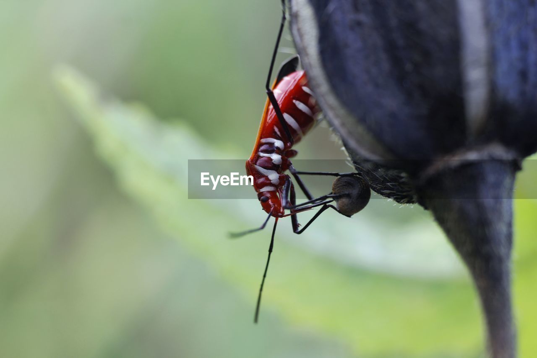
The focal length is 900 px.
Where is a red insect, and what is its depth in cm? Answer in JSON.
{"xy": [278, 139], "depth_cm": 8.2}
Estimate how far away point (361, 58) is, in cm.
5.3
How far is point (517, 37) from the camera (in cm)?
5.2
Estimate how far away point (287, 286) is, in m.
0.097
